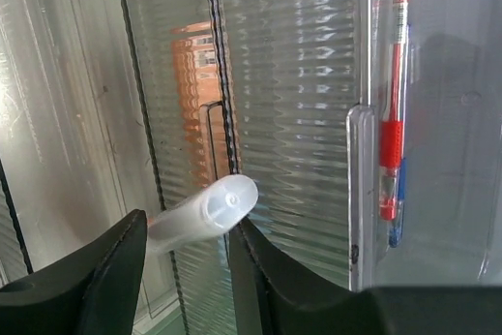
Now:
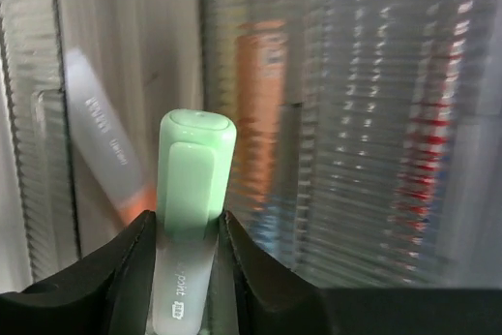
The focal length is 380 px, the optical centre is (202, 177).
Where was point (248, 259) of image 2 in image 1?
on the gripper
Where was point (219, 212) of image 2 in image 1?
moved
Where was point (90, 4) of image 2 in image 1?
[25, 31]
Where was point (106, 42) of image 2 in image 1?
[48, 64]
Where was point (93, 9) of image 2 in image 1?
[29, 35]
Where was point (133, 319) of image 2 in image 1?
on the gripper
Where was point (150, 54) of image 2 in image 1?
[96, 69]
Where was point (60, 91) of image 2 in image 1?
out of view
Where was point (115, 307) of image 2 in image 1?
on the gripper
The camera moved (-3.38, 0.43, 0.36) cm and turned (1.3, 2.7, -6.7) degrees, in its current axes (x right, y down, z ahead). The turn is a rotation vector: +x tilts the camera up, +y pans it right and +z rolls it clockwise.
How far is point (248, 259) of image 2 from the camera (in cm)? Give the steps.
Match in image 1: it moves with the camera, so can't triangulate
Estimated depth: about 9.4 cm
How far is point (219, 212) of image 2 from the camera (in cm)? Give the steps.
Match in image 1: it moved, so can't triangulate
Estimated depth: about 13.4 cm
